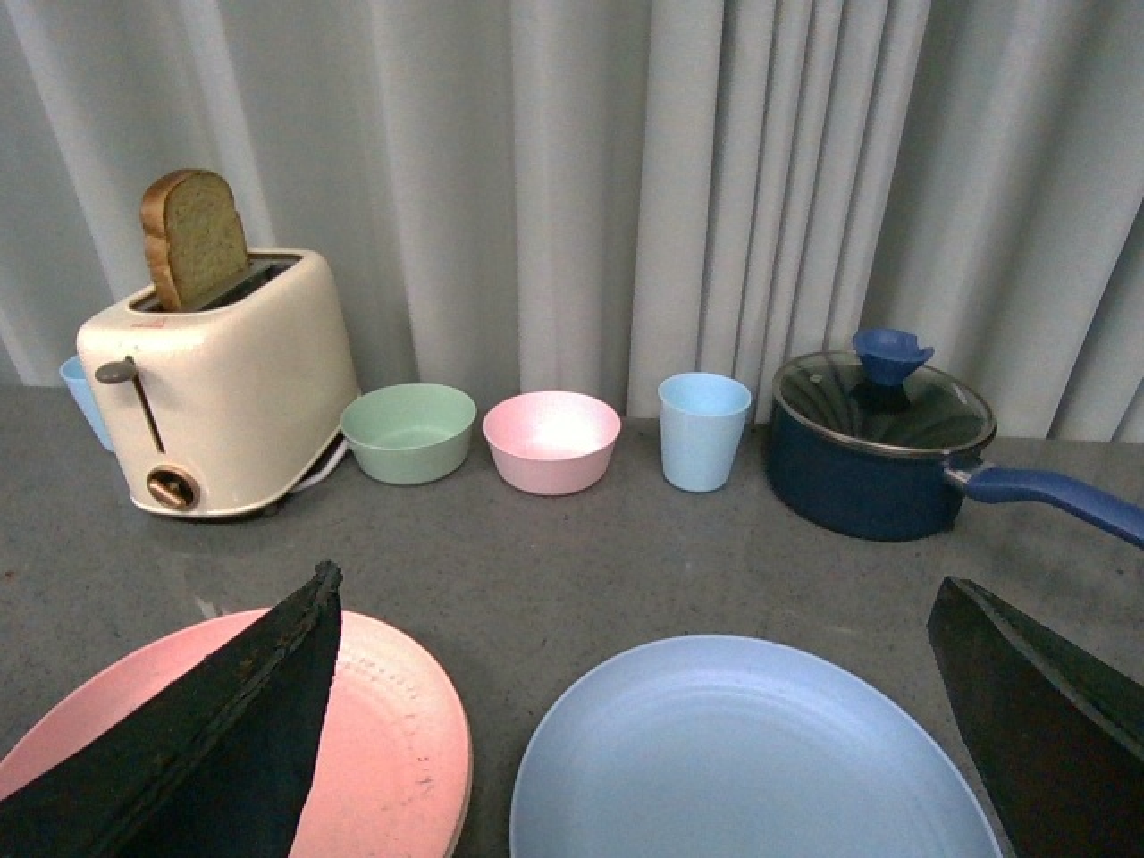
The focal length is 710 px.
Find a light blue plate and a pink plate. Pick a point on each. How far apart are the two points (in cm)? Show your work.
Light blue plate: at (705, 742), depth: about 38.6 cm
Pink plate: at (395, 751), depth: about 37.3 cm
Difference in the image plane: about 16.5 cm
Depth difference = 38.6 - 37.3 = 1.3 cm
Straight-line distance = sqrt(difference in the image plane^2 + depth difference^2) = sqrt(16.5^2 + 1.3^2) = 16.6 cm
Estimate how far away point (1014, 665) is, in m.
0.083
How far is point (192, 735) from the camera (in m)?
0.067
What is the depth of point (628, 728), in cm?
39.0
